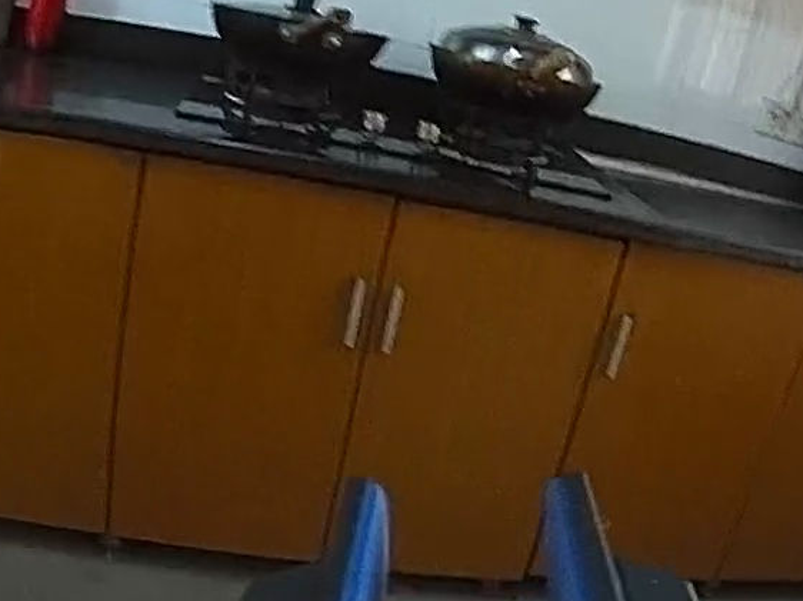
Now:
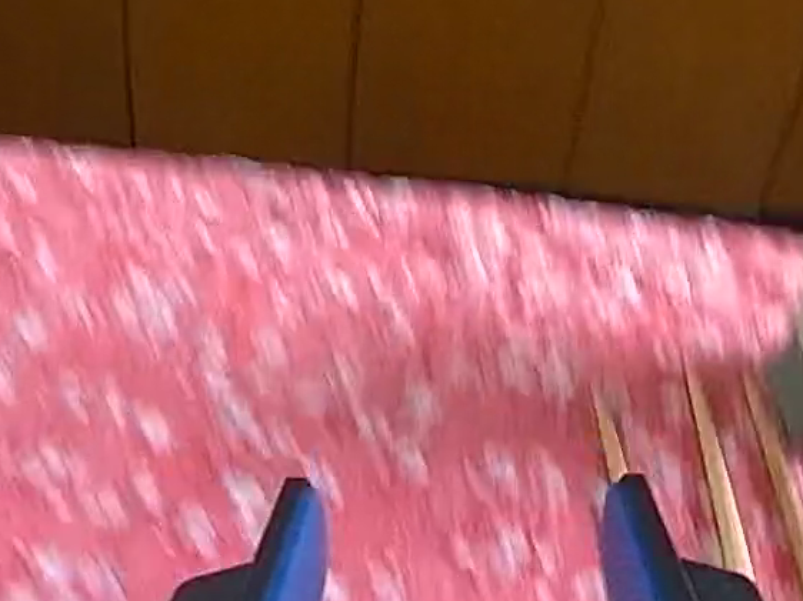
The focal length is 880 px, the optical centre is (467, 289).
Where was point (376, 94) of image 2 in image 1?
[135, 461]
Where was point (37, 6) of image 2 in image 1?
out of view
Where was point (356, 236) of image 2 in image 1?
out of view
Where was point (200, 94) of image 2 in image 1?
out of view
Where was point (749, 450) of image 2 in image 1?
out of view
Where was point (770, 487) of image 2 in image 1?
out of view
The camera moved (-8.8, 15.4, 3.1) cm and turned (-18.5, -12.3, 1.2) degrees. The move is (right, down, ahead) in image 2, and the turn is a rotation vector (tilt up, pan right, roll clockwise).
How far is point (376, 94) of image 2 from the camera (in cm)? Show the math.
Same point in image 1: (135, 461)
Lens distortion: too large to triangulate
Depth ≈ 142.6 cm
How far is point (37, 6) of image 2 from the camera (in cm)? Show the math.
Same point in image 1: out of view, so can't triangulate
Depth ≈ 128.6 cm
